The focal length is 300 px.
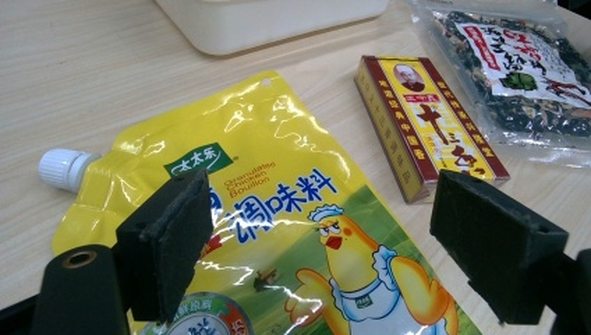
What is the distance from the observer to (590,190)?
0.214 metres

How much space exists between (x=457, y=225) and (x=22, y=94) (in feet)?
0.836

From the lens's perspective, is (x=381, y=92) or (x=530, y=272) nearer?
(x=530, y=272)

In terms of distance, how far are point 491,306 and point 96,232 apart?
152 millimetres

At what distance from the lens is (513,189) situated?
204 mm

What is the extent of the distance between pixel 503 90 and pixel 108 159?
291 mm

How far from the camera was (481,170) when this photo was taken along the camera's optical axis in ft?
0.577

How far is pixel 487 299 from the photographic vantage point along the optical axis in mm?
74

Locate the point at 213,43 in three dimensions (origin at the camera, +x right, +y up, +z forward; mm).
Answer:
(-61, 92, 225)

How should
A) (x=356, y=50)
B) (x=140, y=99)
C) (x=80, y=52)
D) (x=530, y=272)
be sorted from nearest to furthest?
1. (x=530, y=272)
2. (x=140, y=99)
3. (x=80, y=52)
4. (x=356, y=50)

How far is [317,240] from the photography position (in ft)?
0.448

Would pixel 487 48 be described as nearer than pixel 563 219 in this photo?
No

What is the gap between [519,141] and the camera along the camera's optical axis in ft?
0.770

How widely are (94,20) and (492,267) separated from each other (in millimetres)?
318

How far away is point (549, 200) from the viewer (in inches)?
8.01

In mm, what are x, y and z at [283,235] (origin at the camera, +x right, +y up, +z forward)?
(-5, -30, 137)

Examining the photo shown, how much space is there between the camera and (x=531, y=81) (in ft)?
0.848
